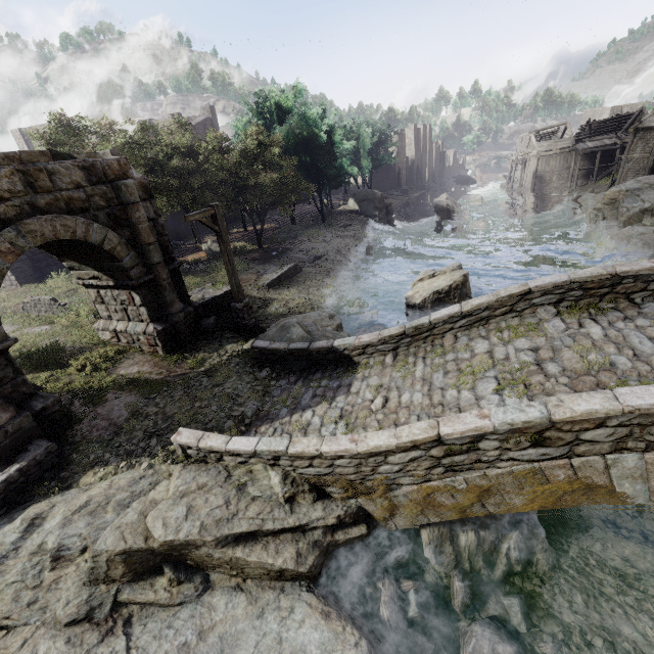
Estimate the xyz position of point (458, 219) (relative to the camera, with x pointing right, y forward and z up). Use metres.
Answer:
(14.83, 36.94, 12.18)

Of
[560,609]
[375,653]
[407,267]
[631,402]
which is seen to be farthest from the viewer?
[407,267]

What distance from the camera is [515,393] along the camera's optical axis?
550 centimetres

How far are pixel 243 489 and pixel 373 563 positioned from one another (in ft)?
9.51

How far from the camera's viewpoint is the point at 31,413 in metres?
7.84

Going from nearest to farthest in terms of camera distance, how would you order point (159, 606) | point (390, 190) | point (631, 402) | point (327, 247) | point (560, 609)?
point (631, 402) < point (159, 606) < point (560, 609) < point (327, 247) < point (390, 190)

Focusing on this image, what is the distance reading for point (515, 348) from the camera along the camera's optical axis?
6.57m

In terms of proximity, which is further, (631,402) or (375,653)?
(375,653)

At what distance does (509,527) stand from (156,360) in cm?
1090

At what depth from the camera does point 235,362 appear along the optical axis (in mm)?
10383

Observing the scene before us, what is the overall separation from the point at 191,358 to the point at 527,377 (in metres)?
9.99

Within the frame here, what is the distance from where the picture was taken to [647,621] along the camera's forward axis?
18.4 feet

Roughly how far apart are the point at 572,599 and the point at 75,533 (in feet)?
30.1

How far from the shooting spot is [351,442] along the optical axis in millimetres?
5684

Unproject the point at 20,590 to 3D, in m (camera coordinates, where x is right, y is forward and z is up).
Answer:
(-5.11, 5.46, -4.39)

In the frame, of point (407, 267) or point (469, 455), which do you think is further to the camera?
point (407, 267)

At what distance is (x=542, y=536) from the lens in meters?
6.46

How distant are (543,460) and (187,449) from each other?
6.69m

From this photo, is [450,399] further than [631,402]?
Yes

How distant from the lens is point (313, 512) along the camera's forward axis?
238 inches

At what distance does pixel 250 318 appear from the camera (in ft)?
42.2

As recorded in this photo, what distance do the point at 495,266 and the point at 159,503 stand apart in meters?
24.8

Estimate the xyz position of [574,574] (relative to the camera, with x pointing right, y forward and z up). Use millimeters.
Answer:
(4787, 6316, -4787)
